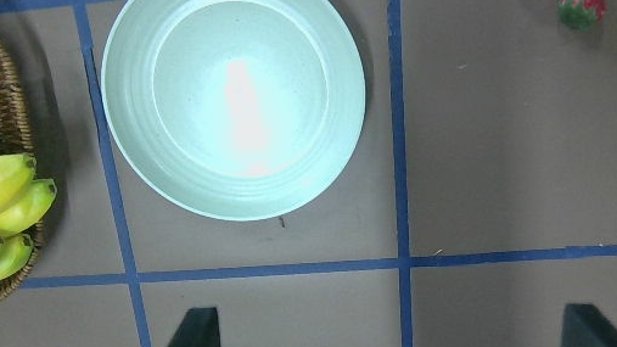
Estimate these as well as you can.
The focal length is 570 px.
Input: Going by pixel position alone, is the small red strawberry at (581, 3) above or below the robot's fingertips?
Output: In the photo, the small red strawberry at (581, 3) is above the robot's fingertips.
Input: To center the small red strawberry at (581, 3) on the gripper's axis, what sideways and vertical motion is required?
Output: To center the small red strawberry at (581, 3) on the tool axis, the gripper moves 14.3 centimetres right and 10.9 centimetres up.
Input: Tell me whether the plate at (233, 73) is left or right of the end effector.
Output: From what I can see, left.
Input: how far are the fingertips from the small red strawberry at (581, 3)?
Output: The fingertips are 32.2 centimetres from the small red strawberry at (581, 3).
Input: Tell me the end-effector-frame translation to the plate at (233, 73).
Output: The fingertips will meet the plate at (233, 73) after a gripper-frame move of 10.7 centimetres left, 6.0 centimetres up and 29.4 centimetres forward.
